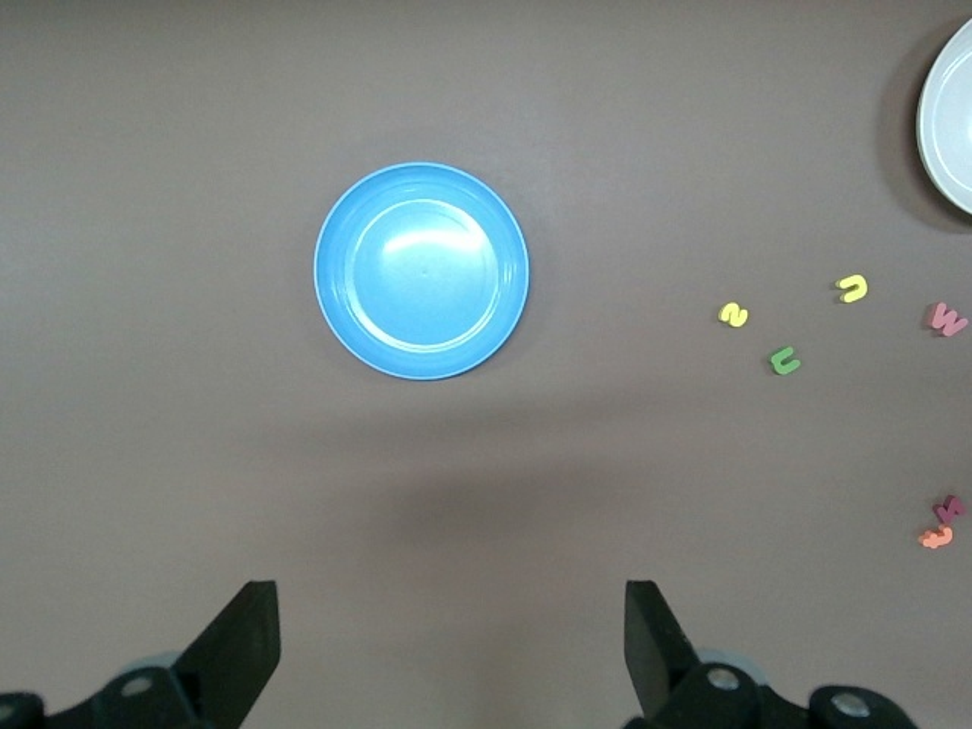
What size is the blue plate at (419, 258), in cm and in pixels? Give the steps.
Actual span ≈ 19.8 cm
Opposite edges: (421, 163), (421, 378)
Span in pixels = 378 - 163 = 215 px
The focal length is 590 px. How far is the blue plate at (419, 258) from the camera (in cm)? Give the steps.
Depth = focal length · actual span / span in pixels = 590 · 19.8 / 215 = 54.3 cm
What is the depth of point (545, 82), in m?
0.54
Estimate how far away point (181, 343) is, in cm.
57.2
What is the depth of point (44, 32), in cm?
53.1
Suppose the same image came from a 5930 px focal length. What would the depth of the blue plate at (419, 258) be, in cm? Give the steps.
Depth = focal length · actual span / span in pixels = 5930 · 19.8 / 215 = 546.1 cm
